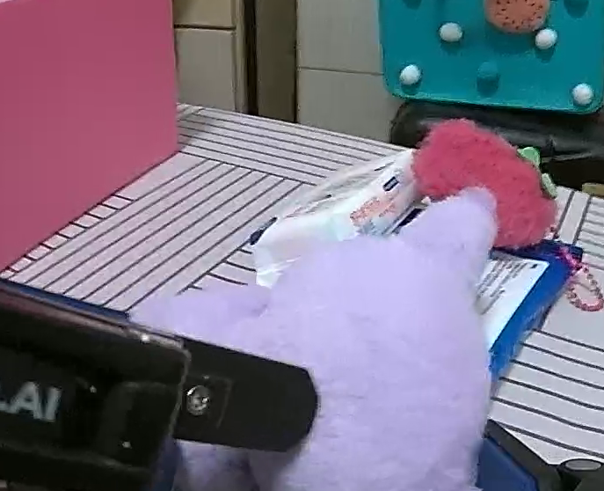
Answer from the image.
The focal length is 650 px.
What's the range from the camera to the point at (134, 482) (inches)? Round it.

3 inches

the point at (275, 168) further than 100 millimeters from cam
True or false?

true

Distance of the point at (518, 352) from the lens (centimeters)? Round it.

22 centimeters

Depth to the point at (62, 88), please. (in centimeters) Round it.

27 centimeters

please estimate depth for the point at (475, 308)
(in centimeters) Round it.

15 centimeters

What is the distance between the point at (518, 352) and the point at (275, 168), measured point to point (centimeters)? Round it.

18 centimeters

